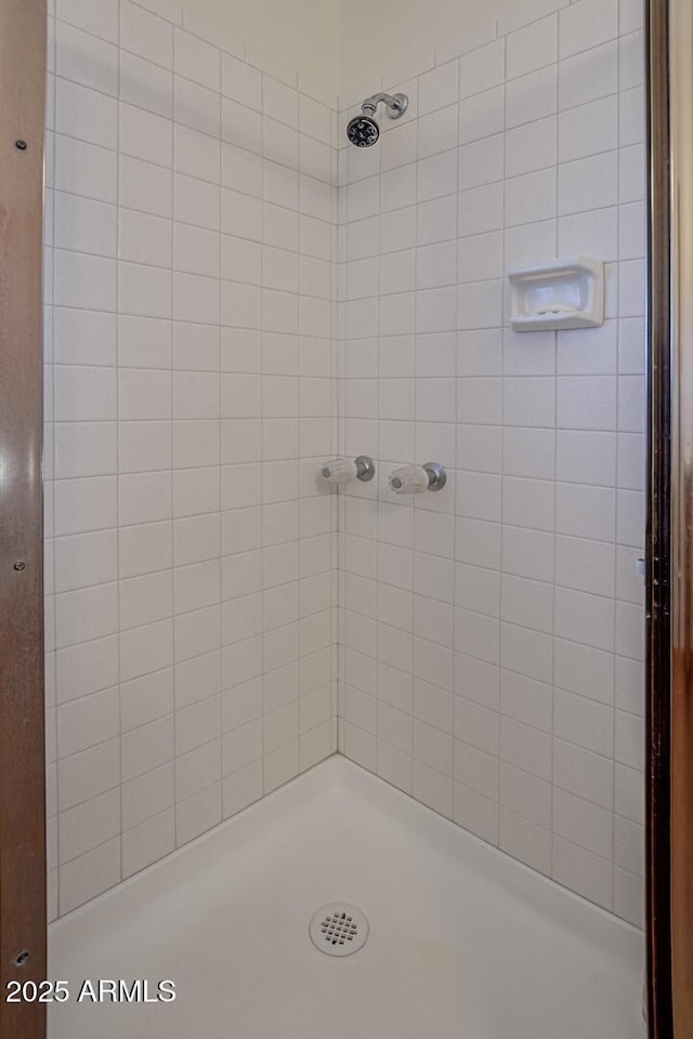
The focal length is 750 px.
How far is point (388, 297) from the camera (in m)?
1.707
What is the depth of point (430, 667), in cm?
169.7
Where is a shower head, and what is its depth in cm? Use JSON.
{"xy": [368, 121], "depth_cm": 147.9}
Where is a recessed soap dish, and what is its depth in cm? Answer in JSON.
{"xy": [558, 296], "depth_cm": 138.3}
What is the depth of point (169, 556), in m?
1.517
